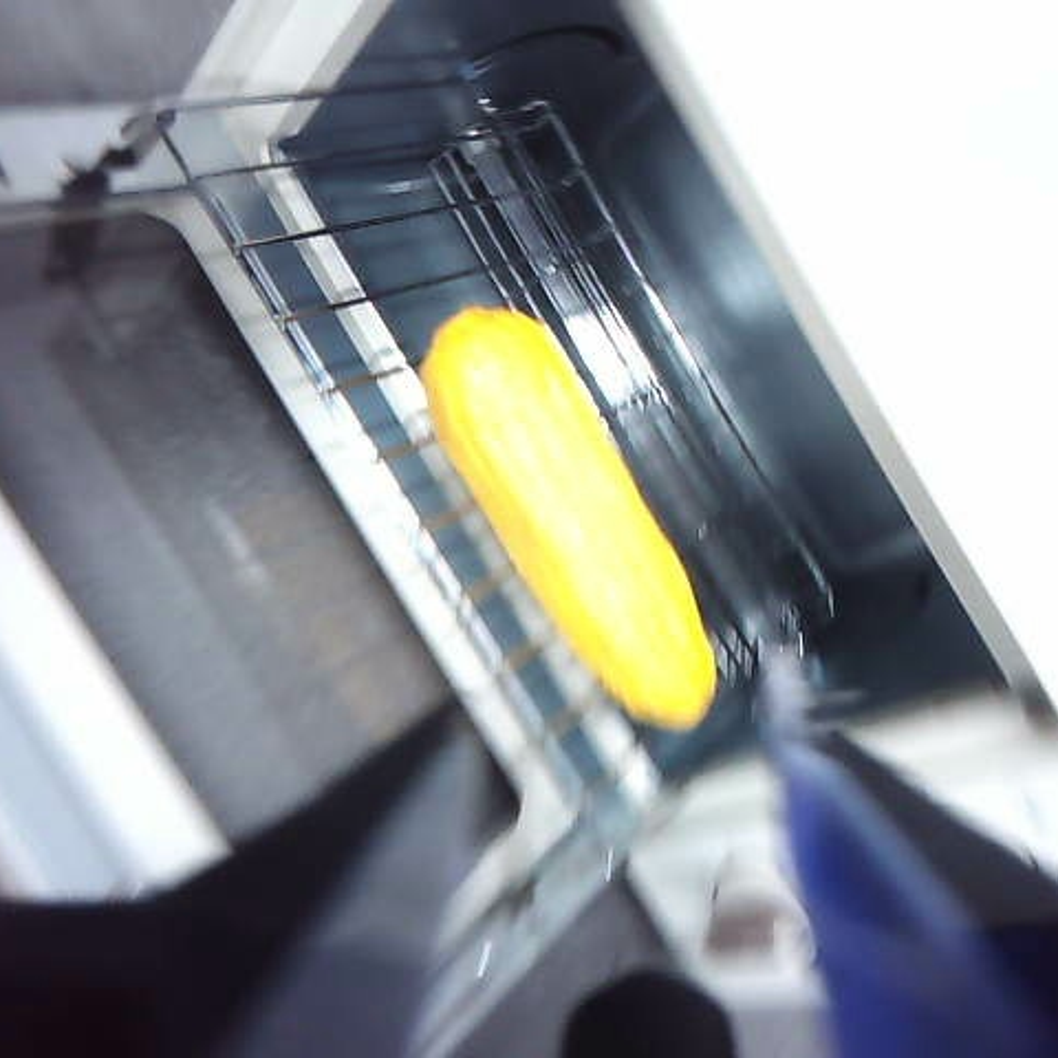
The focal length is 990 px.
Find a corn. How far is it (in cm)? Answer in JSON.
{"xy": [519, 428], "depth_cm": 27.4}
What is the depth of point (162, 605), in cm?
30.2
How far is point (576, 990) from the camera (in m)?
0.35
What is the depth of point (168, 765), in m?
0.29
